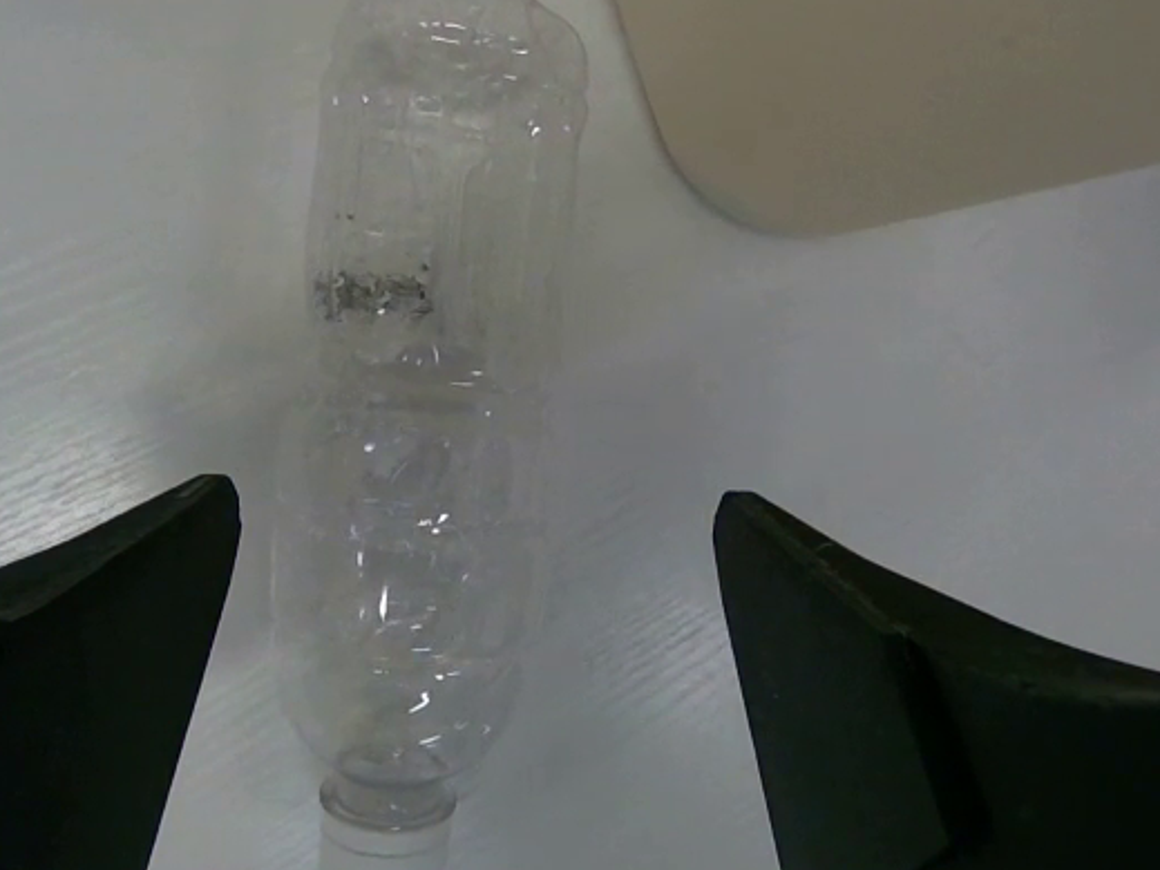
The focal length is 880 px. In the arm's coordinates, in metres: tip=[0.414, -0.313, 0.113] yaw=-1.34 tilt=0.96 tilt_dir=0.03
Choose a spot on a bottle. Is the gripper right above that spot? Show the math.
Bottle: pixel (454, 86)
Going straight down, the gripper lands at: (396, 484)
Gap right in the image ≈ 0.014 m
Gap up in the image ≈ 0.112 m
Image right, in the arm's axes = (cos(yaw), sin(yaw)) = (cos(-1.34), sin(-1.34)) = (0.229, -0.973)
Image up, in the arm's axes = (-sin(yaw), cos(yaw)) = (0.973, 0.229)
Move = gap right × image right + gap up × image up = 0.014 × (0.229, -0.973) + 0.112 × (0.973, 0.229) = (0.112, 0.012) m
New position = tip + move = (0.414, -0.313) + (0.112, 0.012) = (0.526, -0.301) m
Length of the move = √(0.112² + 0.012²) = 0.113 m
Lined up (within 0.02 m)? 0.113 ≥ 0.02, so no
